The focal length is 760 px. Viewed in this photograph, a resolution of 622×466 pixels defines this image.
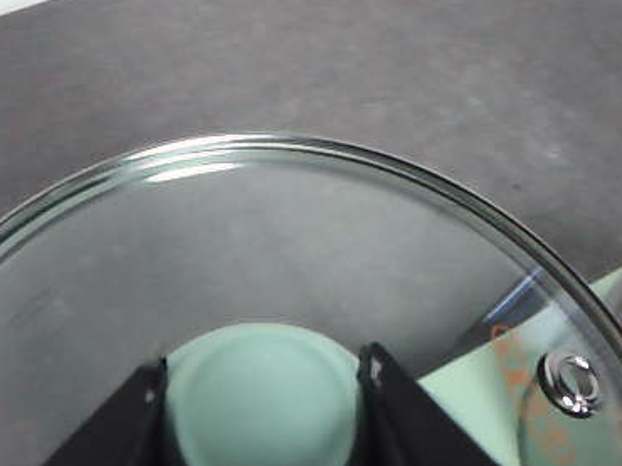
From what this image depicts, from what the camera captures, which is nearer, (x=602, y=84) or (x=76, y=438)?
(x=76, y=438)

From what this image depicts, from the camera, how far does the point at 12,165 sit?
465 mm

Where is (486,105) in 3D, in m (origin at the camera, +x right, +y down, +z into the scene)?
(0.121, -0.088, 0.531)

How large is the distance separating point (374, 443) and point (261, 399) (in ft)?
0.054

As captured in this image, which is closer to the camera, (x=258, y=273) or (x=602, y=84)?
(x=258, y=273)

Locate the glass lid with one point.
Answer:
(52,328)

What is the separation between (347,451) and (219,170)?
86 millimetres

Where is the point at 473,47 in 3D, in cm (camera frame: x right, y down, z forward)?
(11.8, -13.5, 55.7)

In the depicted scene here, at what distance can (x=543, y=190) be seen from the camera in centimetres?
50.0

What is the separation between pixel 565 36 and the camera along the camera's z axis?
0.573m

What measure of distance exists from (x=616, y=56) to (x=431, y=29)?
13.5 cm

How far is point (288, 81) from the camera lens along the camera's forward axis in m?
0.524

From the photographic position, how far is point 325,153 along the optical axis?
175mm

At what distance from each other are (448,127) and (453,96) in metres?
0.027

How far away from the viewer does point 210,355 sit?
108mm

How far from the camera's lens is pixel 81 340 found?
157mm

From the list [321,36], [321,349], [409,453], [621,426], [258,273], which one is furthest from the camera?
[321,36]

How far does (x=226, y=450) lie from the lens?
102 mm
